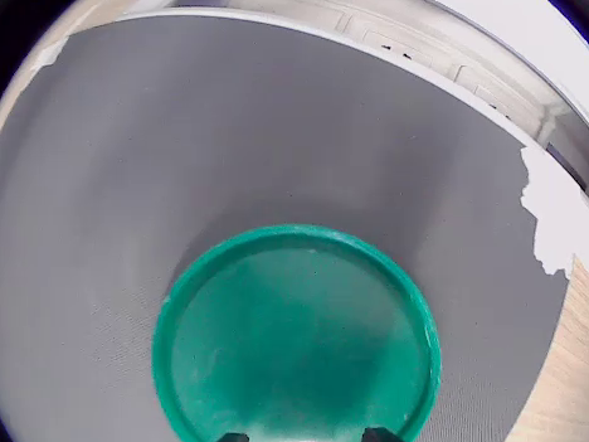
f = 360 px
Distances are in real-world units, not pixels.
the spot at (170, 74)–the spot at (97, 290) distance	8.3 cm
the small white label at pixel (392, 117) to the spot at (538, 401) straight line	Not in the image
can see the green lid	True
